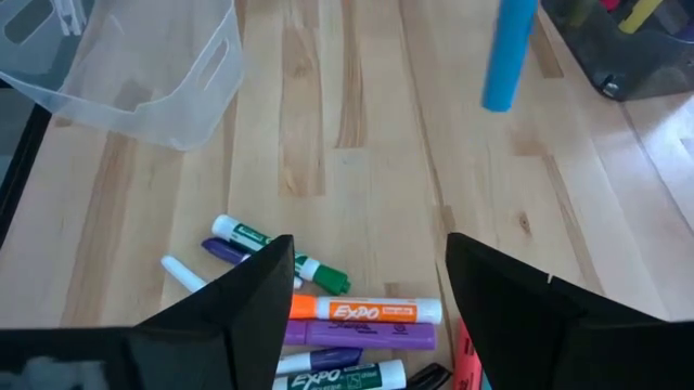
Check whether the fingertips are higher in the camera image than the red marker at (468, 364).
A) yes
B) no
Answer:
A
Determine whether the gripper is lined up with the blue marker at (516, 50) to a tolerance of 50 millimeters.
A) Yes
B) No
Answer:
B
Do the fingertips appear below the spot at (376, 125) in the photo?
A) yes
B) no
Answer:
A
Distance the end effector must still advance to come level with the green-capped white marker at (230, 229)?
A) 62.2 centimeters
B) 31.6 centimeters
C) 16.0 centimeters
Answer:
C
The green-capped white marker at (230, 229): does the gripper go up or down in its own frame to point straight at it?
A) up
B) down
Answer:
B
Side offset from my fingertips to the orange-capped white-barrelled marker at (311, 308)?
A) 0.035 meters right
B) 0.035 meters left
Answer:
B
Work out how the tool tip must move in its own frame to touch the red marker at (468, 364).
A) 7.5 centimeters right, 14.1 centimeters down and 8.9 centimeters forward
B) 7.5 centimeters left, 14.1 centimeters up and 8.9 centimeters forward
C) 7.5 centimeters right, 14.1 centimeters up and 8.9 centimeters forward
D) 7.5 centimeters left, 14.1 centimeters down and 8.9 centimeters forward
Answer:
A
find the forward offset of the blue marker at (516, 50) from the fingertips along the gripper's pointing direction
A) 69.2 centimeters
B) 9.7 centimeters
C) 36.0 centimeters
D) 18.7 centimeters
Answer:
B
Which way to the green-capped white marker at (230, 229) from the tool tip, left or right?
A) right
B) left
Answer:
B
